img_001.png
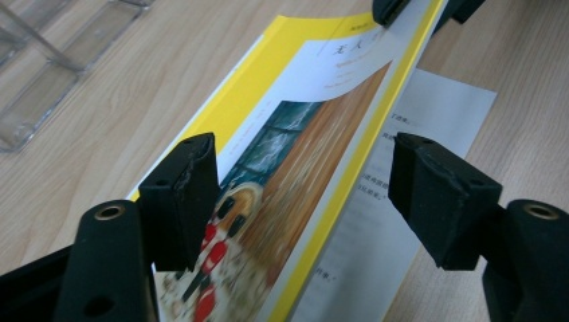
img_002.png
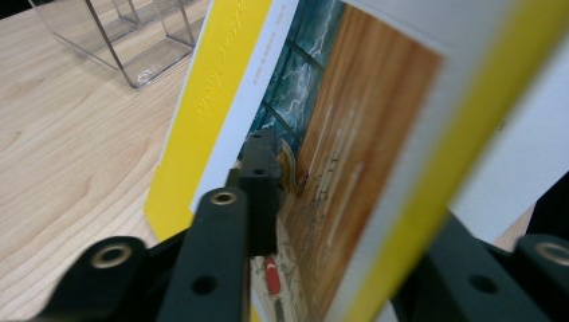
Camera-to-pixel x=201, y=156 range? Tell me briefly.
Maybe 6.1 in.

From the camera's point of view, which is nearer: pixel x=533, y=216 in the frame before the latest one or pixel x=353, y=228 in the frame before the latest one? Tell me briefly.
Pixel x=533, y=216 in the frame before the latest one is nearer.

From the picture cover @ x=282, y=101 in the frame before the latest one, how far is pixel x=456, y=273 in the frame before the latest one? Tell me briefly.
It's about 5.1 in.

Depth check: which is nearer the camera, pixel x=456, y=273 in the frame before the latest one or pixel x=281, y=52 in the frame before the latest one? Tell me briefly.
Pixel x=456, y=273 in the frame before the latest one is nearer.

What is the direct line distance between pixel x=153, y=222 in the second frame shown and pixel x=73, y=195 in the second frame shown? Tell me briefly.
Just about 2.8 in.

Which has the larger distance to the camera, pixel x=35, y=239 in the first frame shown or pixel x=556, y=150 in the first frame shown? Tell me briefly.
Pixel x=35, y=239 in the first frame shown lies farther out.

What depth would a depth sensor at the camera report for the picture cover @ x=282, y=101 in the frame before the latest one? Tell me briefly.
Looks like 7.2 in.

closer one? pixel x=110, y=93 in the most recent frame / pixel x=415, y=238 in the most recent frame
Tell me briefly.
Going with pixel x=415, y=238 in the most recent frame.

